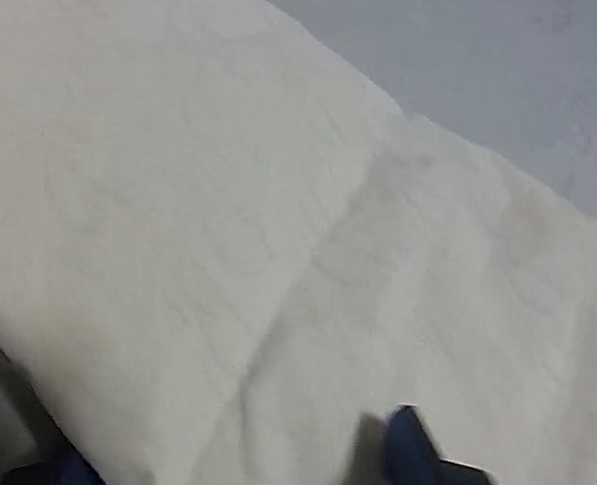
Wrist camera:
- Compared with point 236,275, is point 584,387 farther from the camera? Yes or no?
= Yes
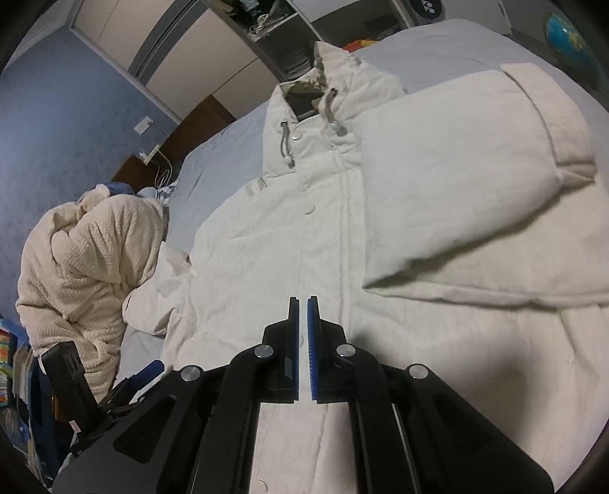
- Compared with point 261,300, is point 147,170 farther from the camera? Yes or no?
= Yes
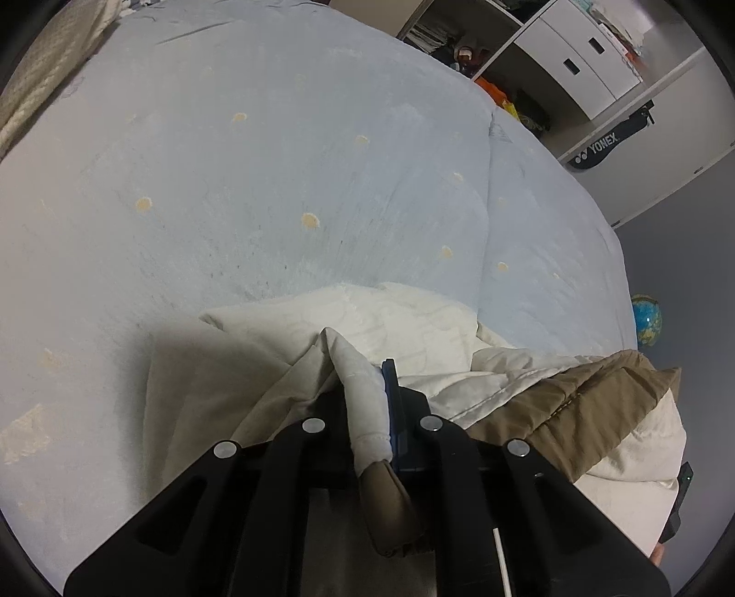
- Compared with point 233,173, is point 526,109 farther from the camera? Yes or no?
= Yes
